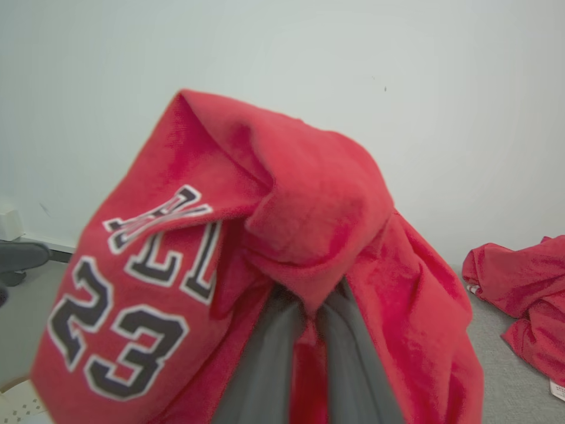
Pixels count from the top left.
From this vantage point, how far off is the surface at x=537, y=334? Tell me briefly.
Depth: 24.8 centimeters.
What's the camera's distance to the surface at x=390, y=143? Tell me briefly.
It's 61.3 centimeters away.
Distance of the surface at x=358, y=62 from the lens? Tell me briefly.
Estimated at 57.3 centimeters.
In this image, is the surface at x=524, y=170 over 100 centimeters away from the camera?
No
If I'm looking through this camera, how far away is the surface at x=322, y=113? Tell me briefly.
62.4 centimeters, roughly.
Work out how far the surface at x=537, y=334 is from the surface at x=322, y=113. Tell me briefly.
Close to 52.8 centimeters.
